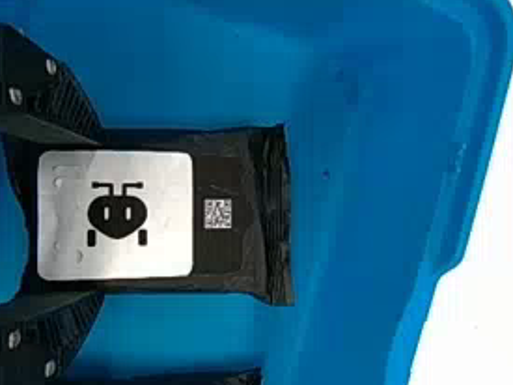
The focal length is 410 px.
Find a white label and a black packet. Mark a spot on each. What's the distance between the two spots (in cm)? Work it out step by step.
White label: at (114, 193), depth ≈ 17.6 cm
Black packet: at (237, 156), depth ≈ 19.2 cm
Difference across the image ≈ 5.7 cm
Depth difference = 19.2 − 17.6 = 1.6 cm
Distance = √(difference across the image² + depth difference²) = √(5.7² + 1.6²) = 5.9 cm
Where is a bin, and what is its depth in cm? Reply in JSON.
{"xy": [375, 68], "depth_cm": 21.7}
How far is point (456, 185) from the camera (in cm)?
18.2
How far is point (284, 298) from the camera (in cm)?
20.9
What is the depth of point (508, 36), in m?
0.170
